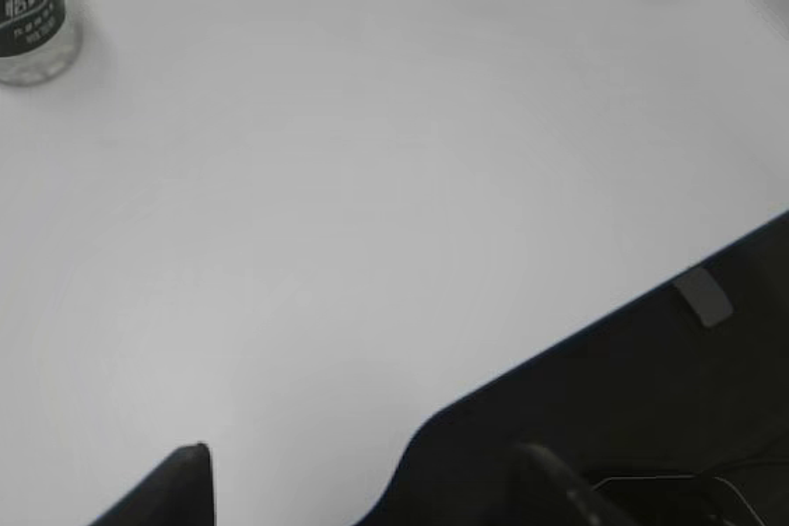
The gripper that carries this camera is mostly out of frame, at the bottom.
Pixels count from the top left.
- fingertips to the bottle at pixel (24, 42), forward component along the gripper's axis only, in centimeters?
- 28.3 cm.
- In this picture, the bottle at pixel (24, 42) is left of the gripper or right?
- Left.
